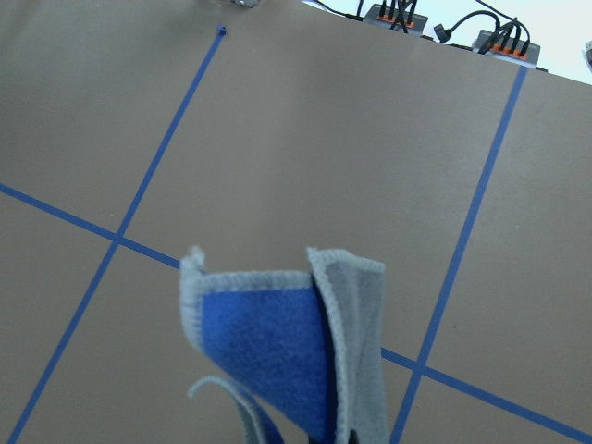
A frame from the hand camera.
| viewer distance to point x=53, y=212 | 56.4 centimeters |
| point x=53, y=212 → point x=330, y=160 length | 37.1 centimeters |
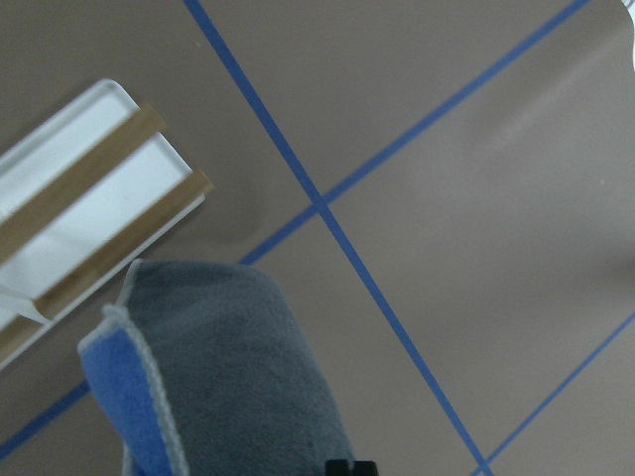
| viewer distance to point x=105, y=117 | 33.7 centimeters |
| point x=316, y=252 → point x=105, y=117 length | 20.6 centimeters |
